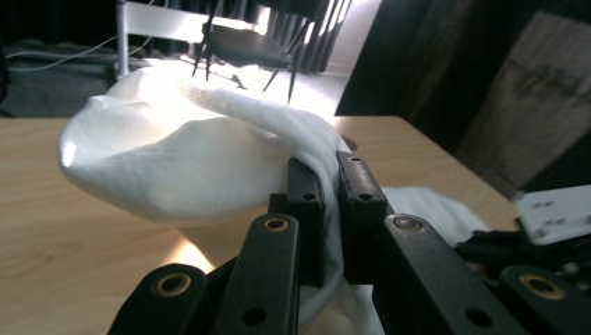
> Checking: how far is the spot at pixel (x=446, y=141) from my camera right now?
Looks like 1456 mm.
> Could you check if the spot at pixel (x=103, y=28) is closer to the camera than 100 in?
yep
